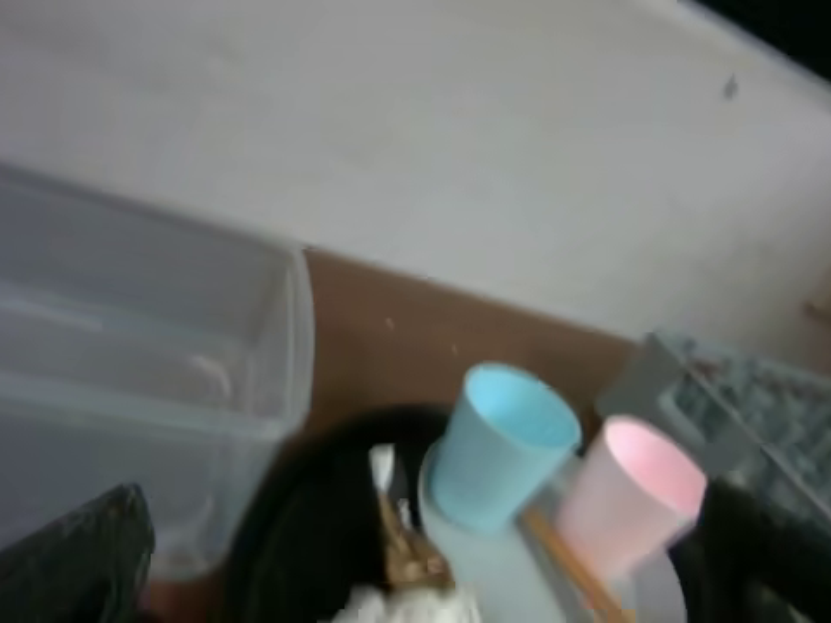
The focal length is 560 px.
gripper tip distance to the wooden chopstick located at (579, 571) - 12 in
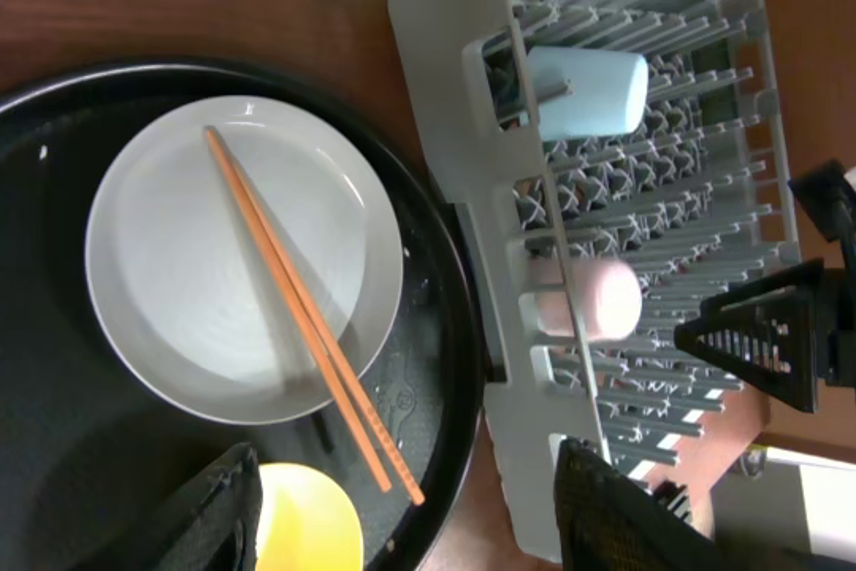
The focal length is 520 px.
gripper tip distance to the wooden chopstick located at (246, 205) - 9 in
